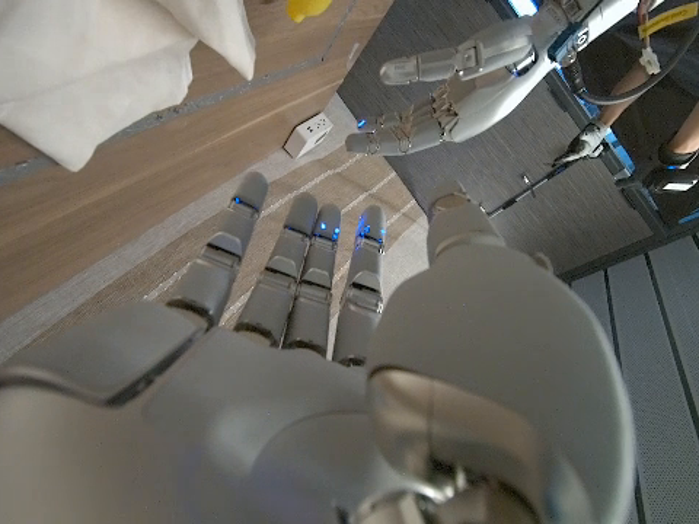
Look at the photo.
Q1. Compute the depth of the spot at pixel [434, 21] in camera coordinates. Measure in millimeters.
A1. about 1784 mm

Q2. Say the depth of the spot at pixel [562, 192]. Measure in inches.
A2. about 77.0 in

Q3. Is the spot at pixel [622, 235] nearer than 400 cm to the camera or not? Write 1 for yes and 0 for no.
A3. 1

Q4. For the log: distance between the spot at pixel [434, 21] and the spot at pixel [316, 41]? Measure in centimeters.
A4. about 155.6 cm

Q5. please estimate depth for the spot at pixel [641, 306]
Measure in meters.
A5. about 1.646 m

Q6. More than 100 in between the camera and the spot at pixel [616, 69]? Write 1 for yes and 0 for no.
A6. 0

